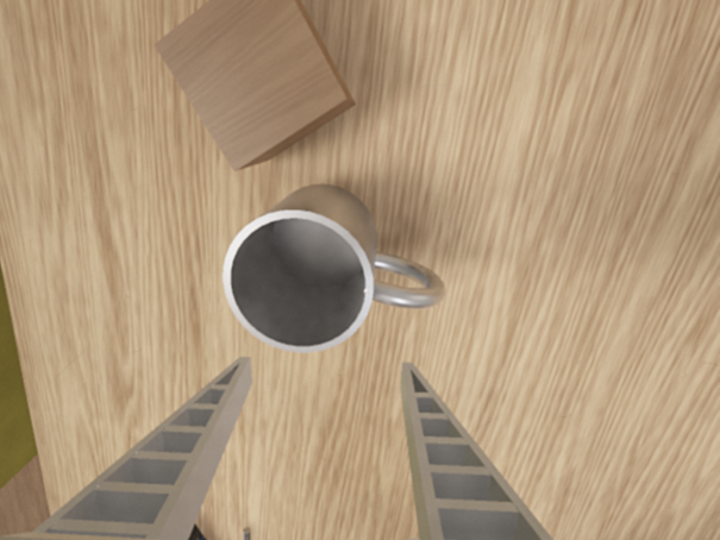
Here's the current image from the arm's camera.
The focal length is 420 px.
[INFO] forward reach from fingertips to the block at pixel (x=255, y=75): 78 mm
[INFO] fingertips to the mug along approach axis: 131 mm
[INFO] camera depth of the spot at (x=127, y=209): 261 mm
